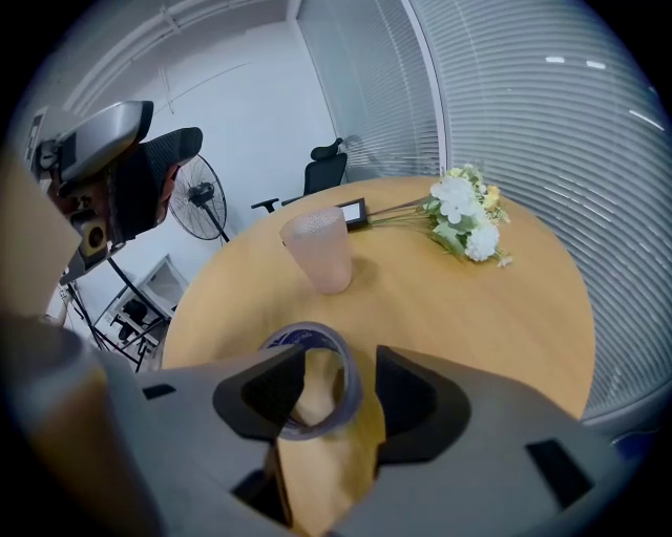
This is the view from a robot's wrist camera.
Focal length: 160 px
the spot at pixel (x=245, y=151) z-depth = 44 in
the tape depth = 5 in
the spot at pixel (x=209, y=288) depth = 13 in
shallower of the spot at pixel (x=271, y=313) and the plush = plush not visible
